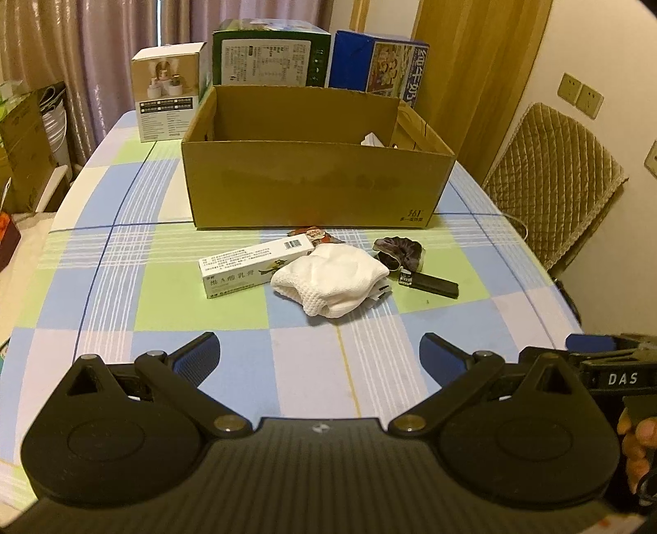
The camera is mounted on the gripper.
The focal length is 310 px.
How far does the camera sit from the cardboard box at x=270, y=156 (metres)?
0.325 m
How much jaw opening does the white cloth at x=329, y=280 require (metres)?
0.075 m
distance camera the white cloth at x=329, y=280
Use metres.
0.300 m
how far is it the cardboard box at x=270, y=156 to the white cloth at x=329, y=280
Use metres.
0.152 m
